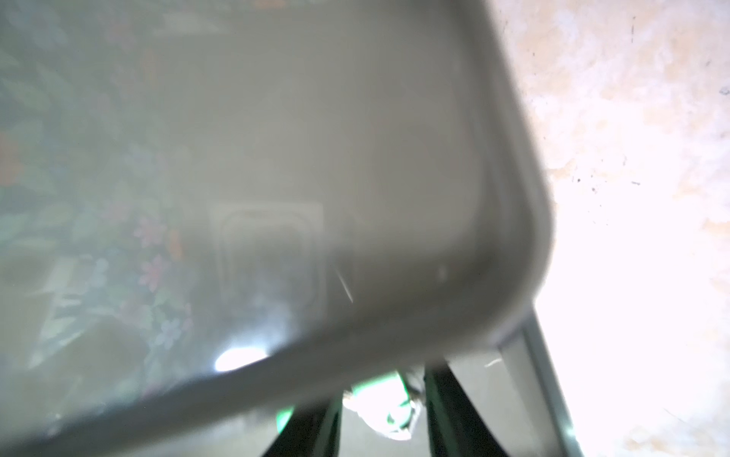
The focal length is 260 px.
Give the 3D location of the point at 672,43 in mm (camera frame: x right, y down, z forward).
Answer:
(234, -133, 201)

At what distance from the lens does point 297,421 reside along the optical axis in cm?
6.4

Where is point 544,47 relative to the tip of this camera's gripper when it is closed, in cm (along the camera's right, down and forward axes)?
(13.8, -18.5, 11.5)

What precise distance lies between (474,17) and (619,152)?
0.164 m

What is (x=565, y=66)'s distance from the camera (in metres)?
0.211

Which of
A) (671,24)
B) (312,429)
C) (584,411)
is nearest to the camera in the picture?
(312,429)

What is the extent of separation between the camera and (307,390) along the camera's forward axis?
23.5 centimetres

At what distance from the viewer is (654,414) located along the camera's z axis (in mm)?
262

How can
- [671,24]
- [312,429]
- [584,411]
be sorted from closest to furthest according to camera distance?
1. [312,429]
2. [671,24]
3. [584,411]

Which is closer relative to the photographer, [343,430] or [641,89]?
[641,89]

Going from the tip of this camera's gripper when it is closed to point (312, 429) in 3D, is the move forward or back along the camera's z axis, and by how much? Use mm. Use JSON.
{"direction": "back", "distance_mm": 32}

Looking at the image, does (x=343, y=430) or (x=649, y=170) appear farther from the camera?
(x=343, y=430)

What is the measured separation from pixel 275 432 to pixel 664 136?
0.430 meters

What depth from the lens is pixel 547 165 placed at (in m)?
0.226

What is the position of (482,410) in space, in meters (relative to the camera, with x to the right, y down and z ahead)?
(0.108, 0.177, 0.258)

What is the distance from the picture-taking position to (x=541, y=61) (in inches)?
8.36

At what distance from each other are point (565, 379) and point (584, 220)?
15.6 centimetres

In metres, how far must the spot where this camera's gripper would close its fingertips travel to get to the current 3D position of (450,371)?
0.028

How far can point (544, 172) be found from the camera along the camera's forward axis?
0.228m

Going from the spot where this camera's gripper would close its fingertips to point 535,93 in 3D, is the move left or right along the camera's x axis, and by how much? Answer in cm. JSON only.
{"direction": "right", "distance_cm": 13.5}

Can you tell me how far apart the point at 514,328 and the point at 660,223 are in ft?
0.504

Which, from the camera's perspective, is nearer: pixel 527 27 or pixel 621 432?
pixel 527 27

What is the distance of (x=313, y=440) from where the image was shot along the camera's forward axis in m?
0.063

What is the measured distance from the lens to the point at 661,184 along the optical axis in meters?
0.220

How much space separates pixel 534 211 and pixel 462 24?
0.540ft

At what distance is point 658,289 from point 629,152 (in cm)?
12.4

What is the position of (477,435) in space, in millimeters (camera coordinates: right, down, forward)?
(23, 46, 59)
